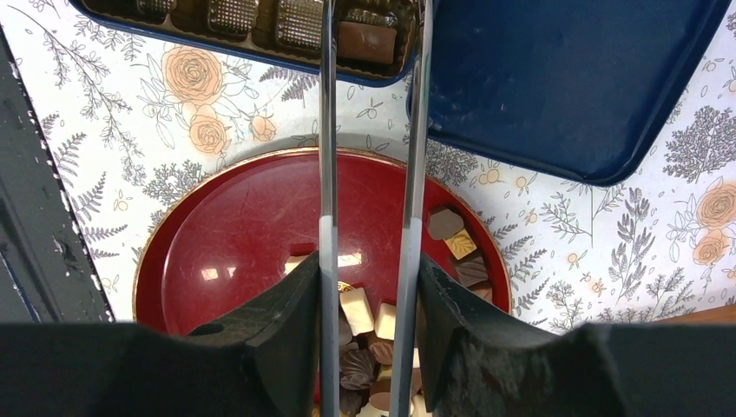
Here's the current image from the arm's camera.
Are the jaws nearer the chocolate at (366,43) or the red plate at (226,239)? My pick is the chocolate.
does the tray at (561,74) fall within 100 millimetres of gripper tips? No.
